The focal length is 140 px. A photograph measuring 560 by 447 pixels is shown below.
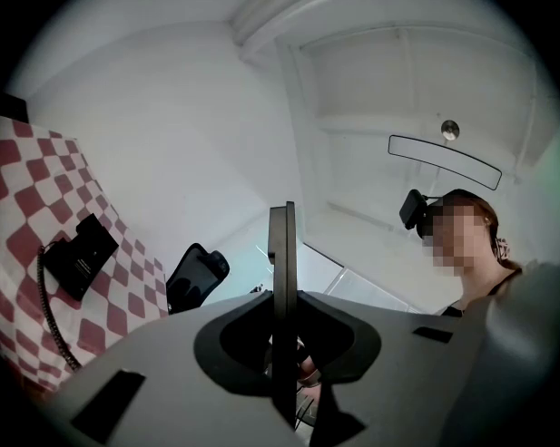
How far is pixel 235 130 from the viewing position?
1.11m

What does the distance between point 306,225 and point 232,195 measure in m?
1.49

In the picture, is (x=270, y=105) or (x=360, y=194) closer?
(x=270, y=105)

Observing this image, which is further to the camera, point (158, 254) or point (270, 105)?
point (270, 105)

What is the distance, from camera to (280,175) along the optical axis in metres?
1.65

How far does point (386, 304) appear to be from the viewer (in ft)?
4.89

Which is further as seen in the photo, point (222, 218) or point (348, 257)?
point (348, 257)

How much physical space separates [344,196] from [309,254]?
49.37 inches

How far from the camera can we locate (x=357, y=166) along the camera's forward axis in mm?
1861

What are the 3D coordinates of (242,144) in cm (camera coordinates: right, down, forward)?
(-36.4, -77.0, 121.4)

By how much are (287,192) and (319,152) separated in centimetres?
94.2

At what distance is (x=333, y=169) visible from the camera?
224.9 cm

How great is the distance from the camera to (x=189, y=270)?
0.95m

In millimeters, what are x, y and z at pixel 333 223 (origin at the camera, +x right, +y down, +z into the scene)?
(1031, -2, 2535)

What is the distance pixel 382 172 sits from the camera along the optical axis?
5.327 ft

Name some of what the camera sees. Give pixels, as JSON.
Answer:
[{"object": "telephone", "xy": [79, 254]}]

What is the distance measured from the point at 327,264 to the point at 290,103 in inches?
94.98

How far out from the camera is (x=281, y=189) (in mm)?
1752
